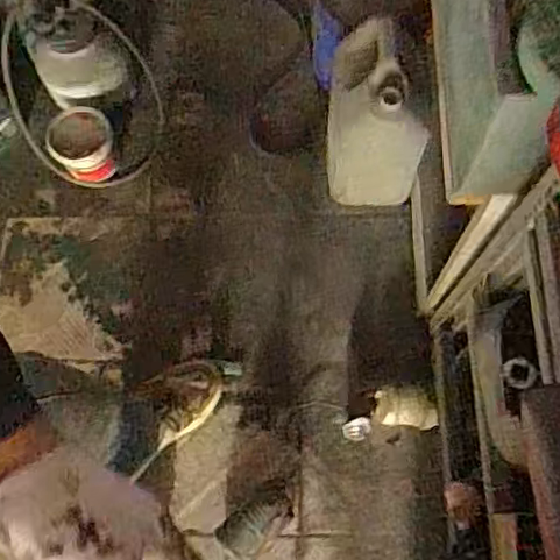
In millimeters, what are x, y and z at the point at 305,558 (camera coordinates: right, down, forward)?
(45, 488, 1234)

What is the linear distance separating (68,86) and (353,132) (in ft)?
2.087

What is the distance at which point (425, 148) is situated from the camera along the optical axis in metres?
1.225

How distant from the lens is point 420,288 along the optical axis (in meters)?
1.290

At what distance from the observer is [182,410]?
1220 mm

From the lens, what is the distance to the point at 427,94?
1.082 m

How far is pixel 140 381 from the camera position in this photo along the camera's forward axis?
1321mm

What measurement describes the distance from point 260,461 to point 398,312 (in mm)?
380

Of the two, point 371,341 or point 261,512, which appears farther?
point 371,341

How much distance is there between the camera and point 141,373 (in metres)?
1.337

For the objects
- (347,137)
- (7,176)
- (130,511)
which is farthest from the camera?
(7,176)

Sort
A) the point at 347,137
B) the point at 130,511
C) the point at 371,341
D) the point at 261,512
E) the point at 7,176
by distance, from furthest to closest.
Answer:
the point at 7,176
the point at 371,341
the point at 347,137
the point at 261,512
the point at 130,511

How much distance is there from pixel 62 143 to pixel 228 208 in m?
0.365

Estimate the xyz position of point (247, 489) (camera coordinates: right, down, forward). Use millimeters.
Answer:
(-59, 381, 1274)

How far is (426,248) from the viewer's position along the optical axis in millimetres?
1325

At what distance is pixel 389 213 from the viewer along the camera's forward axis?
1413 millimetres

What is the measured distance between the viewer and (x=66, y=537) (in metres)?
0.319

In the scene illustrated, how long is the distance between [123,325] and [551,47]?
39.73 inches

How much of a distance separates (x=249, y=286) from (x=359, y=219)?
0.877ft

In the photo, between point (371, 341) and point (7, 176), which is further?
point (7, 176)

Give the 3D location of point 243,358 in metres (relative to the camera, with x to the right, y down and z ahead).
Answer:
(-0.070, 0.151, 1.347)

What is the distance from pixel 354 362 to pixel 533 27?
2.579ft

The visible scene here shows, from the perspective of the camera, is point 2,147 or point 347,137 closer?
point 347,137
